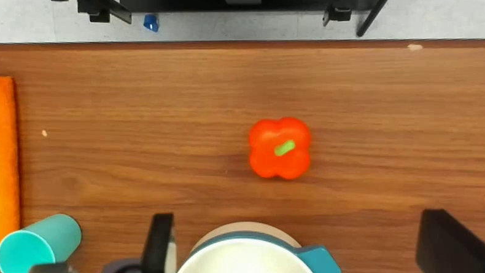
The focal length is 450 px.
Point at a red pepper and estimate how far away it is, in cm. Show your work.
Position in the image: (279, 138)
Edge pixels: (251, 148), (308, 148)
Apparent size = 308 - 251 = 57 px
True size: about 4.2 cm
Depth = focal length * true size / apparent size = 450 * 4.2 / 57 = 33.2 cm
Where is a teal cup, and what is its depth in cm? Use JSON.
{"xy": [50, 238], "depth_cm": 36.4}
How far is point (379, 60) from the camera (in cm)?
36.4
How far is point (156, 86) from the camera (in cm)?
38.8
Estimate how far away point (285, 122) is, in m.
0.329
